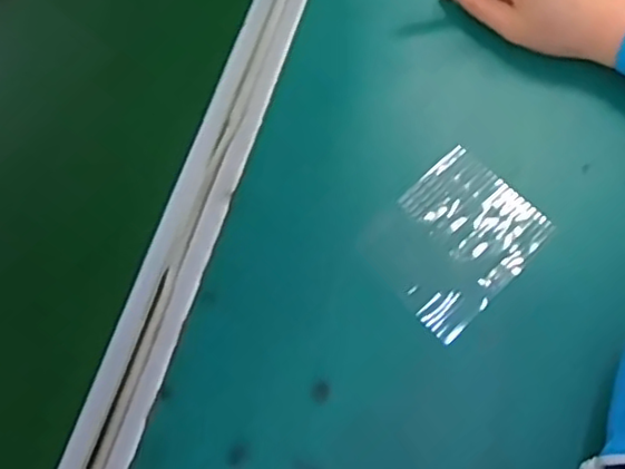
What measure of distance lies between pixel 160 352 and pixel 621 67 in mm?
344

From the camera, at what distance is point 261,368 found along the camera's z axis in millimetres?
430

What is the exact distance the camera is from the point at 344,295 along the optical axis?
0.442m

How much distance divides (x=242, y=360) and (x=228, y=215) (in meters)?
0.097

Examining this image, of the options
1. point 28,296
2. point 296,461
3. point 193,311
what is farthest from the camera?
point 28,296

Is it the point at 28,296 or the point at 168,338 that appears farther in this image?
the point at 28,296

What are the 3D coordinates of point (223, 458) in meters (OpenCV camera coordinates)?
(-0.047, 0.125, 0.417)

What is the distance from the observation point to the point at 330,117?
1.646ft

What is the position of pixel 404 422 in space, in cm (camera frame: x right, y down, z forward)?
(5.4, 10.9, 41.1)

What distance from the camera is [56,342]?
1135mm

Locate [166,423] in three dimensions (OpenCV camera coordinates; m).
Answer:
(-0.079, 0.107, 0.429)

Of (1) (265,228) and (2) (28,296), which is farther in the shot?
(2) (28,296)

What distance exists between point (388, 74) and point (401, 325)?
18.8cm

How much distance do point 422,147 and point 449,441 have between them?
19.6 cm

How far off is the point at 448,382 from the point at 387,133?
0.585 ft

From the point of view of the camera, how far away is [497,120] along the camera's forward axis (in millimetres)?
481

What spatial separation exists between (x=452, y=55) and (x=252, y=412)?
0.279m

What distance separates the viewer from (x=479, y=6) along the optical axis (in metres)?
0.487

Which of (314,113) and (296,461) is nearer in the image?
(296,461)

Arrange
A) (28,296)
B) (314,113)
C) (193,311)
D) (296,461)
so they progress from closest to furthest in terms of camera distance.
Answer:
(296,461) → (193,311) → (314,113) → (28,296)

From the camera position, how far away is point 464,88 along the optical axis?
19.57 inches

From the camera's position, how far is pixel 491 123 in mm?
481

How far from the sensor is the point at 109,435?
1.399ft
